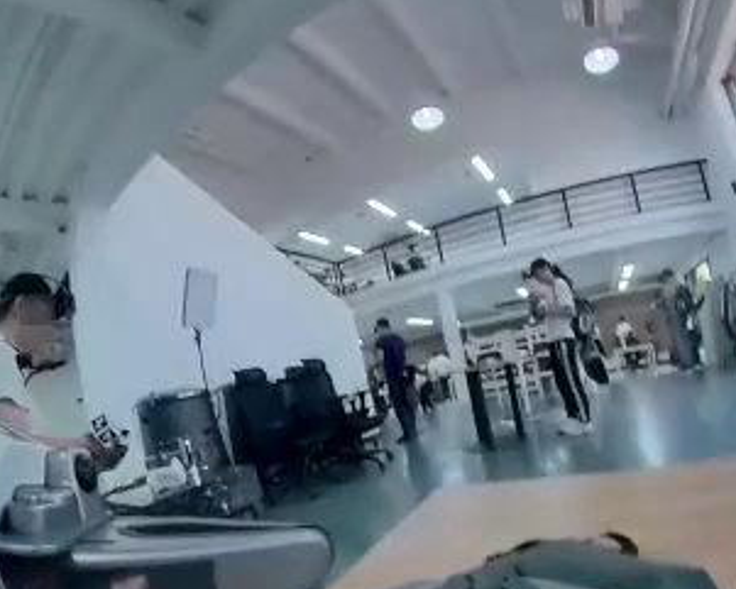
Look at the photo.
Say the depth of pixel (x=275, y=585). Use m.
0.12

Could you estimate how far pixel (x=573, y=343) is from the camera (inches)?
104

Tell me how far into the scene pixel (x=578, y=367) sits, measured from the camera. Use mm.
2586

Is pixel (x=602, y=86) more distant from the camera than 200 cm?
Yes

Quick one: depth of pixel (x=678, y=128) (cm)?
497

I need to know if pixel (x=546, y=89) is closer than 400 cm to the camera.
No

